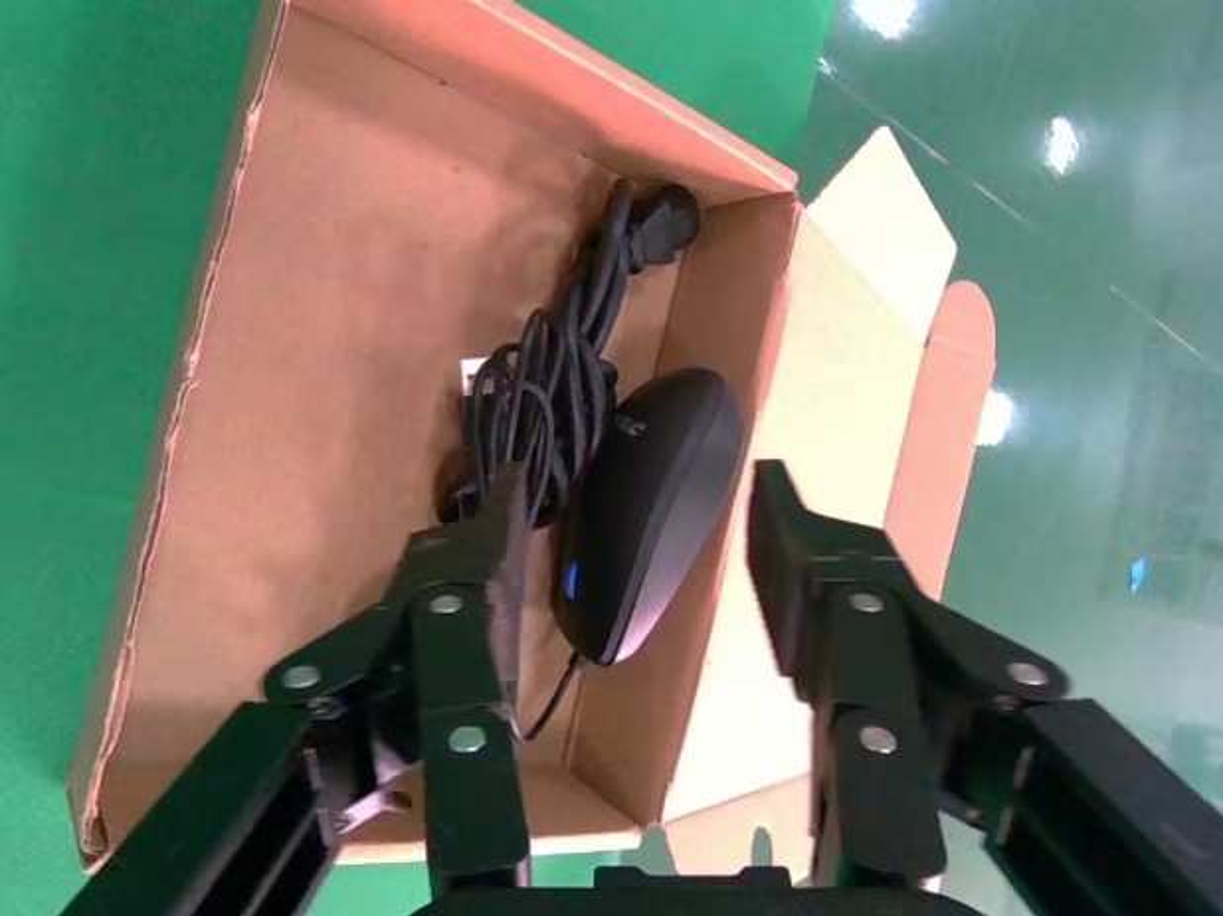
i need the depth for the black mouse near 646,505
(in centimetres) 27.9
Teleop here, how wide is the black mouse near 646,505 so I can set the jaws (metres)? 0.045
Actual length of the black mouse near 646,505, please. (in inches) 4.1
